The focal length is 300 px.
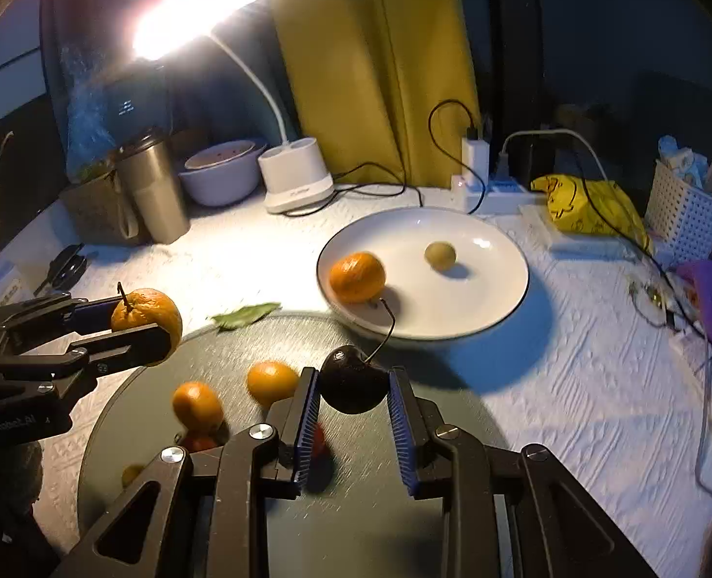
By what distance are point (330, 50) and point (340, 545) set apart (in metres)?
0.472

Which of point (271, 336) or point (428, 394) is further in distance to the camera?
point (271, 336)

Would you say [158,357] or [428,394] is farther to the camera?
[428,394]

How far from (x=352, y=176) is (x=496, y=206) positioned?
22.5cm

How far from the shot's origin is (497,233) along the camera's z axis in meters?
0.259

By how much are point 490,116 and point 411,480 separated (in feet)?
1.555

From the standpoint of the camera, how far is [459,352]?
20.0cm

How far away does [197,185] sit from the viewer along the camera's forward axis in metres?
0.381

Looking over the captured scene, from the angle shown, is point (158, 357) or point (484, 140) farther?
point (484, 140)

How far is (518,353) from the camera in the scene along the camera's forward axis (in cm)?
19.1

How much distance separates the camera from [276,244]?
0.340 m

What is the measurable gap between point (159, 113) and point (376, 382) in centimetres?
58.3

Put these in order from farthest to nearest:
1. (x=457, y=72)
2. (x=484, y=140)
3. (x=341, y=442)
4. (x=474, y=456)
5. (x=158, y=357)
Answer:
(x=484, y=140)
(x=457, y=72)
(x=341, y=442)
(x=158, y=357)
(x=474, y=456)

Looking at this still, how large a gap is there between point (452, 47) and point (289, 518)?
1.461ft

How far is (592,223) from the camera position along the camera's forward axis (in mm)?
240

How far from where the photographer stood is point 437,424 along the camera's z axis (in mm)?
82

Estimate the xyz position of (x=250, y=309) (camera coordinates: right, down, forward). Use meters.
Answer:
(-0.094, 0.018, 0.256)

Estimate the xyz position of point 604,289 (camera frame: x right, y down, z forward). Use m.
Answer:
(0.243, -0.001, 0.219)

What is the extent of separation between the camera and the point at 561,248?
25.9cm

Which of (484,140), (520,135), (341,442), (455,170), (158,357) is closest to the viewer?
(158,357)

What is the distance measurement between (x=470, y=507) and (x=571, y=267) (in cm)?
29.2

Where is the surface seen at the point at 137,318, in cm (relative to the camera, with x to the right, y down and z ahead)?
(-10.7, 1.4, 11.9)

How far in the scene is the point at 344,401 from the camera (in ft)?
0.363
